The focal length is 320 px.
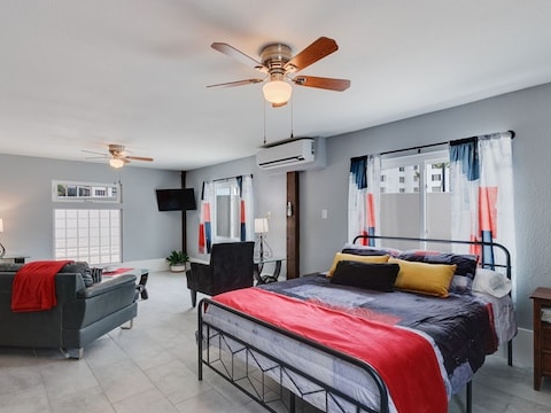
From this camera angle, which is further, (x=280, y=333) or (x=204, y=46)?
(x=204, y=46)

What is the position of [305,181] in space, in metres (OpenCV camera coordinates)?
(0.49, -0.39, 5.15)

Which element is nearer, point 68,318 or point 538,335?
point 538,335

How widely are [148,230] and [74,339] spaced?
5081 millimetres

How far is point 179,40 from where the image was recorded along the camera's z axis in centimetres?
220

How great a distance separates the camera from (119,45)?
7.42 feet

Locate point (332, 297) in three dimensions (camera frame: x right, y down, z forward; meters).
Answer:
(0.48, 0.78, 2.68)

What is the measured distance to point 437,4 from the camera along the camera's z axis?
1822mm

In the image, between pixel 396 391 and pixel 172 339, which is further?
pixel 172 339

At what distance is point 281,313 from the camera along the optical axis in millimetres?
2204

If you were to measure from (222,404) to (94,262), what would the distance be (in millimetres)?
6057

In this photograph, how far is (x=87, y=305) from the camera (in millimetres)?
2955

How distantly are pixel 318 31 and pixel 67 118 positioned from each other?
333 centimetres

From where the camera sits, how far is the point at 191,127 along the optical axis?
4312 mm

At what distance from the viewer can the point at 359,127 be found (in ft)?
14.2

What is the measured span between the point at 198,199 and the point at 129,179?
162 cm

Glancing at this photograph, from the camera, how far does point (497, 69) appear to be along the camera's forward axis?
262 centimetres

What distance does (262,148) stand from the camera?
5.50 metres

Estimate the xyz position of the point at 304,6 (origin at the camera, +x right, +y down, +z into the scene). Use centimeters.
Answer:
(16, -112, 184)

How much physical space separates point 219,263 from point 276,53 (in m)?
2.71

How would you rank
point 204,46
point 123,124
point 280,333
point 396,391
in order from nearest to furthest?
point 396,391 < point 280,333 < point 204,46 < point 123,124

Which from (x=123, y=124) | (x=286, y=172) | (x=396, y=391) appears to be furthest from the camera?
(x=286, y=172)

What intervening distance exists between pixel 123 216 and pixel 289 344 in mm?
6676
